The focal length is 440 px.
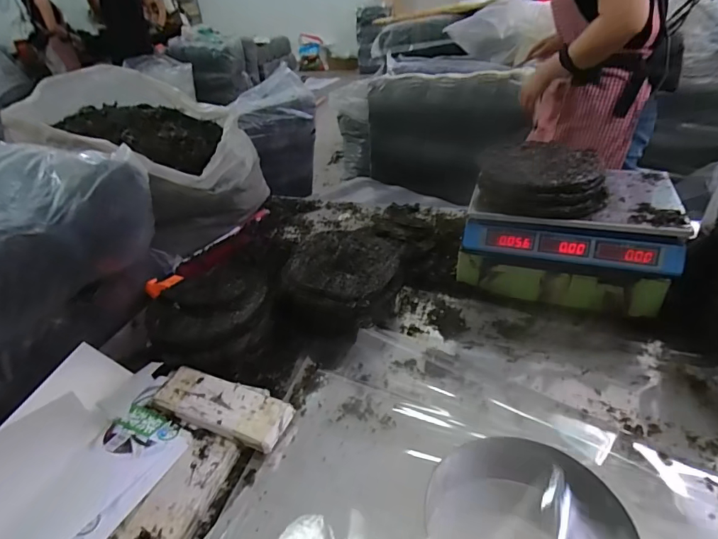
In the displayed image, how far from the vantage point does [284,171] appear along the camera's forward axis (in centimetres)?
201.9

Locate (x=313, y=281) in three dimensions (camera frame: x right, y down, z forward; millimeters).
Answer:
(-79, 21, 777)

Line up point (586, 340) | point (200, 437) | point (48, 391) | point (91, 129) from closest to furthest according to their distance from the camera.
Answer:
point (200, 437), point (48, 391), point (586, 340), point (91, 129)

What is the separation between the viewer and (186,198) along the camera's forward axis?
93.4 cm

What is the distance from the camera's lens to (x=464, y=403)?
25.36 inches

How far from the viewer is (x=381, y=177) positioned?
215.2cm

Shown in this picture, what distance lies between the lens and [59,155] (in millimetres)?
763

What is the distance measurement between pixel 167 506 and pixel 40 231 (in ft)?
1.397

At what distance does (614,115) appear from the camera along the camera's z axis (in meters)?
1.124

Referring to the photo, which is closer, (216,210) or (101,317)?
(101,317)

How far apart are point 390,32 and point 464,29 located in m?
0.511

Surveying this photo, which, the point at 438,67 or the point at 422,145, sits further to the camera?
the point at 438,67

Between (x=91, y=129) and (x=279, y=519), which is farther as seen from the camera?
(x=91, y=129)

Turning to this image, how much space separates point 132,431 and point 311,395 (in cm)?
24.9

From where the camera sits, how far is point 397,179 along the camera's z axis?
7.001 ft

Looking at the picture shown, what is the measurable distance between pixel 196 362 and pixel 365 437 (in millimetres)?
291

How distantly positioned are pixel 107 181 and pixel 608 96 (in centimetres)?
115.1

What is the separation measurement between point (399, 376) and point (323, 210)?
25.19 inches

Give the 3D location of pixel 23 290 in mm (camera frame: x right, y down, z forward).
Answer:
(-493, 31, 647)

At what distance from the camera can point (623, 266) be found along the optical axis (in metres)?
0.709

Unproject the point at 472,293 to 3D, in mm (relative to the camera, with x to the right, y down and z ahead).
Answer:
(223, 47, 864)

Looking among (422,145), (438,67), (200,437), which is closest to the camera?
(200,437)

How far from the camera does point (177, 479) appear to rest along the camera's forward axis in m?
0.557
